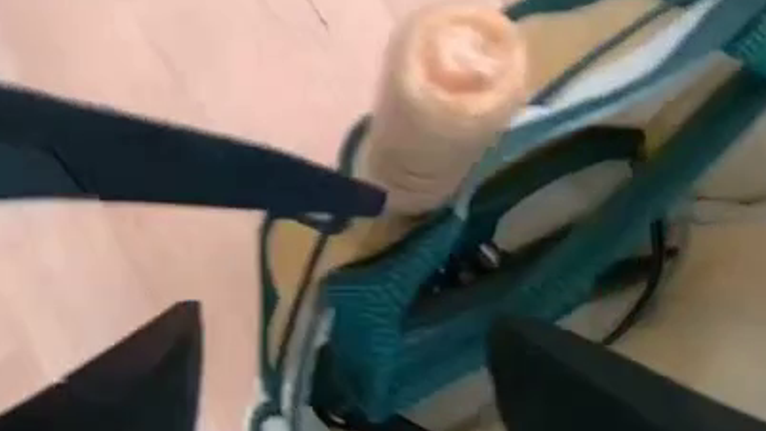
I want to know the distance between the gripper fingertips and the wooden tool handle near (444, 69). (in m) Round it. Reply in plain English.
Straight-line range from the fingertips to the wooden tool handle near (444, 69): 0.05 m.
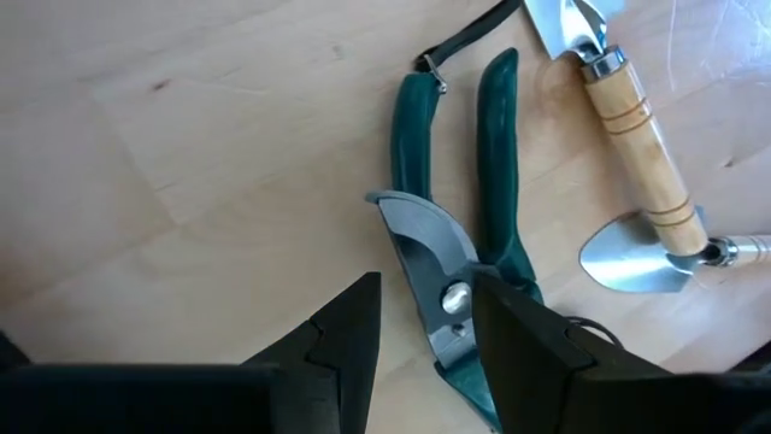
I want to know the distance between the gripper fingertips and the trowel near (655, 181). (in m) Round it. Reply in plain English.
Straight-line range from the fingertips to the trowel near (655, 181): 0.13 m.
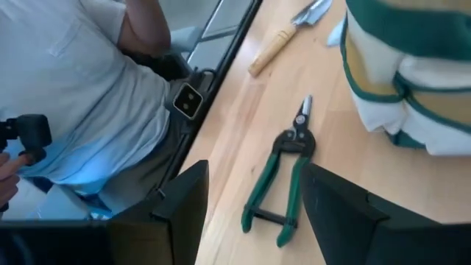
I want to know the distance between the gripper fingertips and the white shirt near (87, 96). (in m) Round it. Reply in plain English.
Straight-line range from the fingertips to the white shirt near (87, 96): 0.43 m.
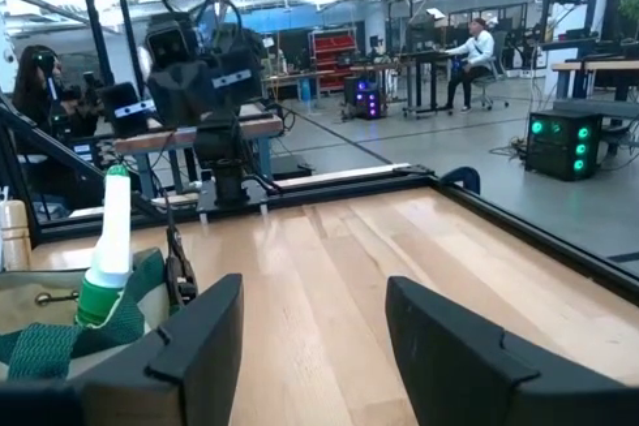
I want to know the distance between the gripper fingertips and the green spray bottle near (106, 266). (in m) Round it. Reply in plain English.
Straight-line range from the fingertips to the green spray bottle near (106, 266): 0.15 m.
